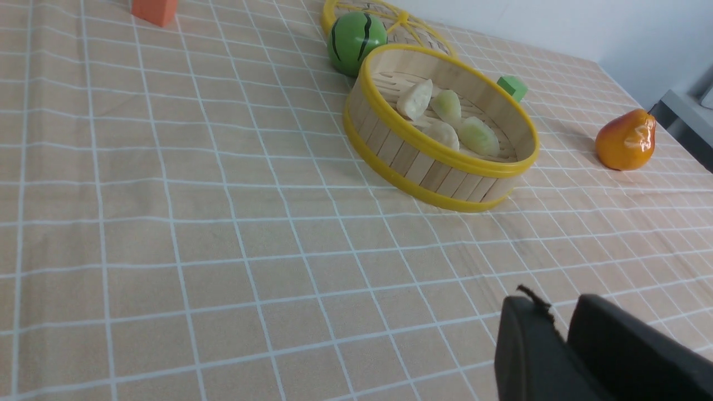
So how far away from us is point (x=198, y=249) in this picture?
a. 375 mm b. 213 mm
a
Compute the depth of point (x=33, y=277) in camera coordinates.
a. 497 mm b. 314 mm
b
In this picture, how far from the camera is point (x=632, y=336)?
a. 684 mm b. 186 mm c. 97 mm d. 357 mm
c
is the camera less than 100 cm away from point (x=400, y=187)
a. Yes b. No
a
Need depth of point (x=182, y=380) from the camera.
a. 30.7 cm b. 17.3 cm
a
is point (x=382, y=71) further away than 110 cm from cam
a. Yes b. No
b
